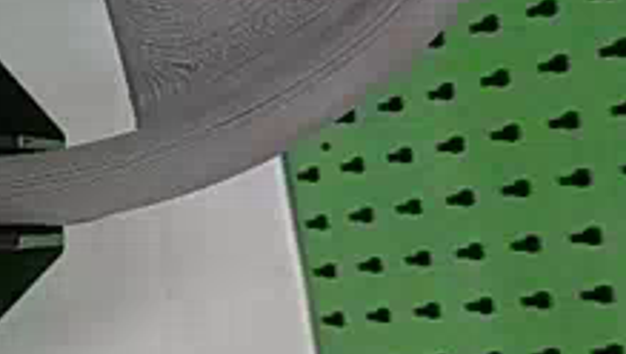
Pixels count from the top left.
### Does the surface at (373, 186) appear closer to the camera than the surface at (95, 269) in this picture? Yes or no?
No.

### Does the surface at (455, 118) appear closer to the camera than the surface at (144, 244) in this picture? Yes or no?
No.

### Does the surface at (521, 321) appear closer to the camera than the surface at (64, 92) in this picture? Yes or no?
No.

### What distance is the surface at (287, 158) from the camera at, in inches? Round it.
Approx. 25 inches.

